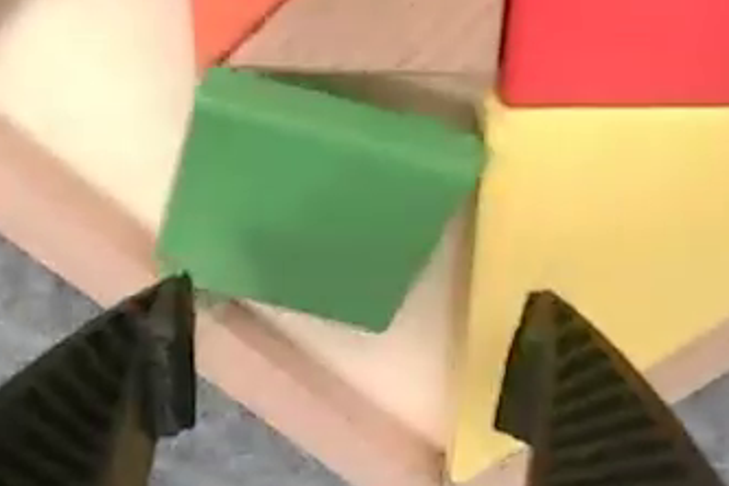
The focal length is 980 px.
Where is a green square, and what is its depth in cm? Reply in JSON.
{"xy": [316, 200], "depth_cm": 12.3}
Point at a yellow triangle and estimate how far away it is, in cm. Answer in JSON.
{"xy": [662, 220], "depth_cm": 13.0}
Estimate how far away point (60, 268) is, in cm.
13.9
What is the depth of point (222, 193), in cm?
12.4
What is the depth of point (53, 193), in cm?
13.5
